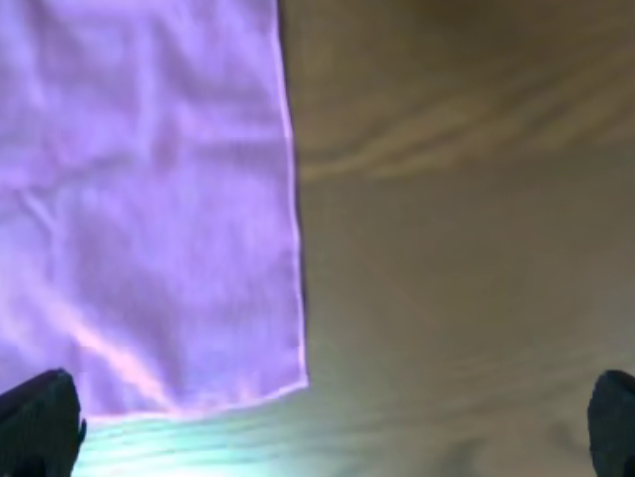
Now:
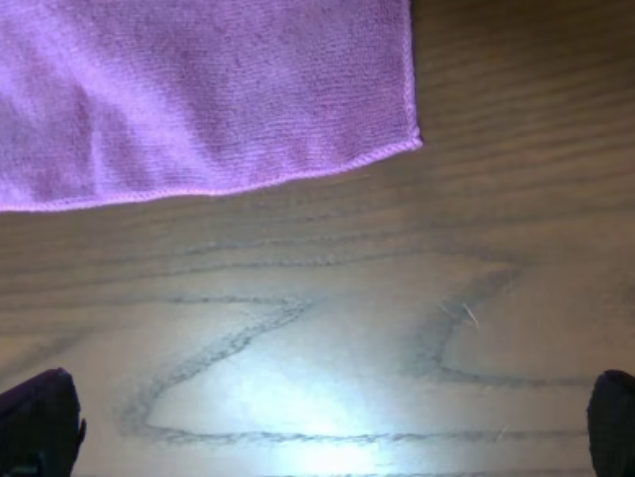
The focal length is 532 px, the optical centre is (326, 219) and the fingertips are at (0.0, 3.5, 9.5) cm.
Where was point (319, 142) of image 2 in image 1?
[246, 387]
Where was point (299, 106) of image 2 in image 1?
[233, 364]
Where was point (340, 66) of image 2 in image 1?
[260, 339]
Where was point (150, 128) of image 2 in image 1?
[128, 372]
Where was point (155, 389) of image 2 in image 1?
out of view
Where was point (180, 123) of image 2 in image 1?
[150, 371]
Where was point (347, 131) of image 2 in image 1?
[263, 379]
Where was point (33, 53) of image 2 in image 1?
[42, 317]
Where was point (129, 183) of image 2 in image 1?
[110, 410]
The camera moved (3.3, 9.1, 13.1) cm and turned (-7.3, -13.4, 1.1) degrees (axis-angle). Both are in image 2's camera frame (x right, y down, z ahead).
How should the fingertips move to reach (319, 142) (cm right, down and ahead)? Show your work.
Same point in image 1: (246, 387)
Lens distortion: small
Without the rotation = (246, 387) rotated by (7.3, 13.4, -1.1) degrees = (374, 314)
Shift in y = 314 − 142 = 172 px
Pixels from centre = 314 − 219 = 95 px
Depth = (focal length × move down − pixels from centre × move ahead) ÷ shift = (532 × 9.1 − 95 × 13.1) ÷ 172 = (4841.2 − 1244.5) ÷ 172 = 3596.7 ÷ 172 = 20.9 cm
Right of the camera = (x − centre x) × depth ÷ focal length = (319 − 326) × 20.9 ÷ 532 = -0.3 cm
Down from the camera = (y − centre y) × depth ÷ focal length = (142 − 219) × 20.9 ÷ 532 = -3.0 cm
Offset = (right, down, depth) − fingertips = (-0.3, -3.0, 20.9) − (0.0, 3.5, 9.5) = (-0.3, -6.5, 11.4) cm
If I closed now, would that point be between the fingertips? no
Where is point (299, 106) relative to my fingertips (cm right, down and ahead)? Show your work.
Same point in image 1: (233, 364)
Lens distortion: small
Without the rotation = (233, 364) rotated by (7.3, 13.4, -1.1) degrees = (361, 292)
Shift in y = 292 − 106 = 186 px
Pixels from centre = 292 − 219 = 73 px
Depth = (focal length × move down − pixels from centre × move ahead) ÷ shift = (532 × 9.1 − 73 × 13.1) ÷ 186 = (4841.2 − 956.3) ÷ 186 = 3884.9 ÷ 186 = 20.9 cm
Right of the camera = (x − centre x) × depth ÷ focal length = (299 − 326) × 20.9 ÷ 532 = -1.1 cm
Down from the camera = (y − centre y) × depth ÷ focal length = (106 − 219) × 20.9 ÷ 532 = -4.4 cm
Offset = (right, down, depth) − fingertips = (-1.1, -4.4, 20.9) − (0.0, 3.5, 9.5) = (-1.1, -7.9, 11.4) cm
If I closed now, would that point be between the fingertips? no
